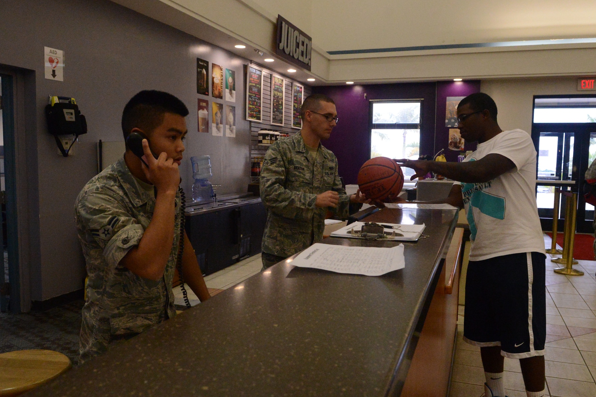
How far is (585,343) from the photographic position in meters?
3.85

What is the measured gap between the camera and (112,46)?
16.0ft

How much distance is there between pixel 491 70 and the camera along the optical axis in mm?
9200

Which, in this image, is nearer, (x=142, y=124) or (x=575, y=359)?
(x=142, y=124)

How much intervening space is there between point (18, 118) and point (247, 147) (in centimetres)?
403

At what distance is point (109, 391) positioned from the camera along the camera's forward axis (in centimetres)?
69

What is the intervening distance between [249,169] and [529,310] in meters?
6.10

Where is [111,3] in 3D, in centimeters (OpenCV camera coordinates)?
(-203, -213, 485)

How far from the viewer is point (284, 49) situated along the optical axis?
748cm

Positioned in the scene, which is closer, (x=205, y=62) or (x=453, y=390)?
(x=453, y=390)

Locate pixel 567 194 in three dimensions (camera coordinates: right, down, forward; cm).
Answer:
(376, -5, 620)

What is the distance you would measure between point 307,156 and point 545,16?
874 centimetres

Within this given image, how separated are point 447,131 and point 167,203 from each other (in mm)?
9391

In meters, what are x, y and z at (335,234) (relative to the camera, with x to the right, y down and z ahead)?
(0.18, 0.18, 2.16)

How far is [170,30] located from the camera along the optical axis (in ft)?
18.9

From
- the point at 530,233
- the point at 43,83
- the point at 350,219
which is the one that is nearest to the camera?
the point at 530,233

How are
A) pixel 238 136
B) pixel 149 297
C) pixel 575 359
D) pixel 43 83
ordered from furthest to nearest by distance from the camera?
1. pixel 238 136
2. pixel 43 83
3. pixel 575 359
4. pixel 149 297

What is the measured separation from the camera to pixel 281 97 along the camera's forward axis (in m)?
8.79

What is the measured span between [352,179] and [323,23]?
3703 mm

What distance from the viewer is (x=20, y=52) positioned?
396 cm

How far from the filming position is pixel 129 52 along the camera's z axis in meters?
5.12

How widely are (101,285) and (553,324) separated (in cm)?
437
